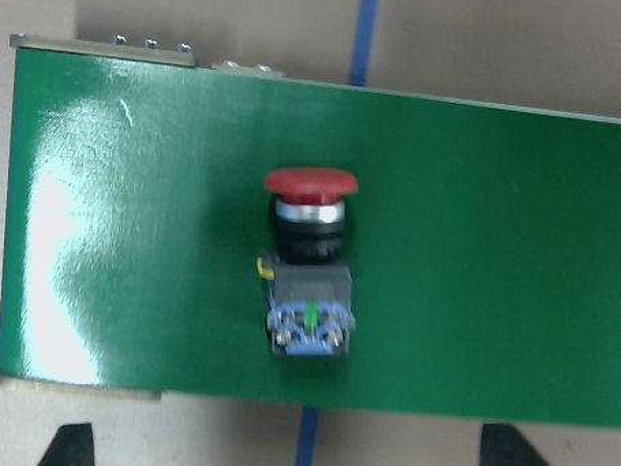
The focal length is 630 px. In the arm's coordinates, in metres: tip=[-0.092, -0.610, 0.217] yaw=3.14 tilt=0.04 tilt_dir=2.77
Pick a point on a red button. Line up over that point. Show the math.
Red button: at (314, 186)
Spot straight below the gripper: (261, 300)
Gap right in the image ≈ 0.024 m
Gap up in the image ≈ 0.052 m
Image right, in the arm's axes = (cos(yaw), sin(yaw)) = (cos(3.14), sin(3.14)) = (-1.000, 0.002)
Image up, in the arm's axes = (-sin(yaw), cos(yaw)) = (-0.002, -1.000)
Move = gap right × image right + gap up × image up = 0.024 × (-1.000, 0.002) + 0.052 × (-0.002, -1.000) = (-0.024, -0.052) m
Target = tip + move = (-0.092, -0.610) + (-0.024, -0.052) = (-0.116, -0.662) m
Length of the move = √((-0.024)² + (-0.052)²) = 0.057 m
Lined up to begin with (within 0.02 m)? 0.057 ≥ 0.02, so no
